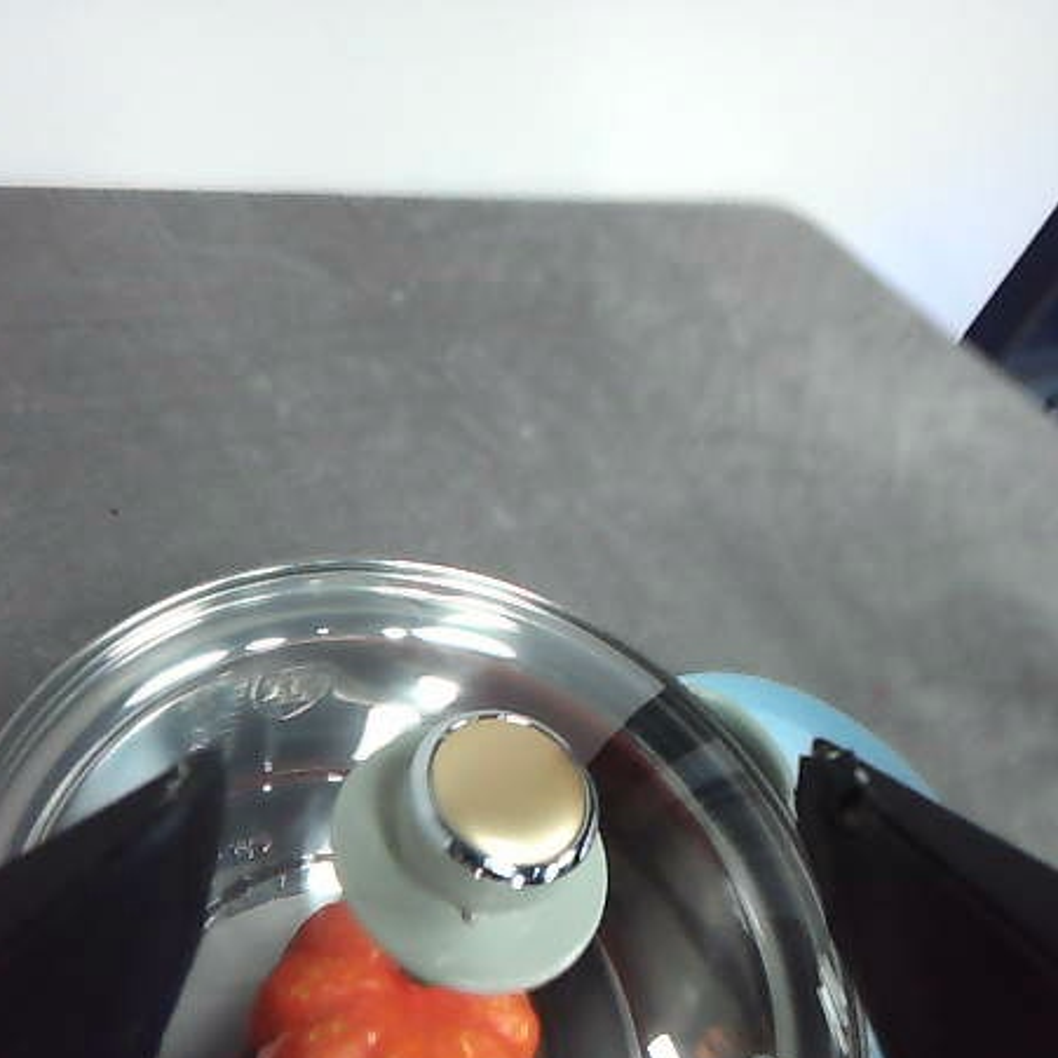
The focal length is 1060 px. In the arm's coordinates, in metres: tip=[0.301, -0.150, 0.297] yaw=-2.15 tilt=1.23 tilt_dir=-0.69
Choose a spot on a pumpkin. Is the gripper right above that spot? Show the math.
Pumpkin: pixel (392, 1042)
Where the gripper would land: below the image
Error right in the image ≈ 0.020 m
Error up in the image ≈ 0.046 m
Image right, in the arm's axes = (cos(yaw), sin(yaw)) = (cos(-2.15), sin(-2.15)) = (-0.547, -0.837)
Image up, in the arm's axes = (-sin(yaw), cos(yaw)) = (0.837, -0.547)
Move = error right × image right + error up × image up = 0.020 × (-0.547, -0.837) + 0.046 × (0.837, -0.547) = (0.028, -0.042) m
New position = tip + move = (0.301, -0.150) + (0.028, -0.042) = (0.329, -0.192) m
Distance to move = √(0.028² + (-0.042)²) = 0.050 m
Lined up (within 0.02 m)? 0.050 ≥ 0.02, so no
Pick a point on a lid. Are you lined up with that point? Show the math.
Lid: pixel (383, 801)
Where the gripper would land: below the image
Error right in the image ≈ -0.001 m
Error up in the image ≈ 0.069 m
Image right, in the arm's axes = (cos(yaw), sin(yaw)) = (cos(-2.15), sin(-2.15)) = (-0.547, -0.837)
Image up, in the arm's axes = (-sin(yaw), cos(yaw)) = (0.837, -0.547)
Move = error right × image right + error up × image up = -0.001 × (-0.547, -0.837) + 0.069 × (0.837, -0.547) = (0.058, -0.037) m
New position = tip + move = (0.301, -0.150) + (0.058, -0.037) = (0.359, -0.187) m
Distance to move = √(0.058² + (-0.037)²) = 0.069 m
Lined up (within 0.02 m)? 0.069 ≥ 0.02, so no
